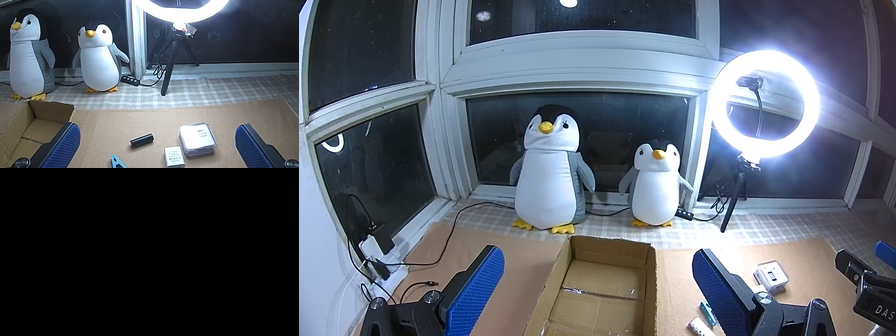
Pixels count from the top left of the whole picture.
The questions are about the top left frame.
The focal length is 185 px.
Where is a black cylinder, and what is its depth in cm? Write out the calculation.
Location: (142, 140)
Endpoints: (130, 145), (153, 136)
Apparent size = sqrt((153 - 130)^2 + (145 - 136)^2) = 25 px
Physical size: about 5.4 cm
Distance = focal length * physical size / apparent size = 185 * 5.4 / 25 = 40.0 cm
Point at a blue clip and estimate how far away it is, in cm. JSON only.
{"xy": [118, 166], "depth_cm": 33.3}
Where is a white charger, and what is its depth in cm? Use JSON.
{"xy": [174, 160], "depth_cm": 33.1}
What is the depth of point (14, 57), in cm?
46.7
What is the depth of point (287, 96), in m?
0.523
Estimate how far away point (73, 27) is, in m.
0.577
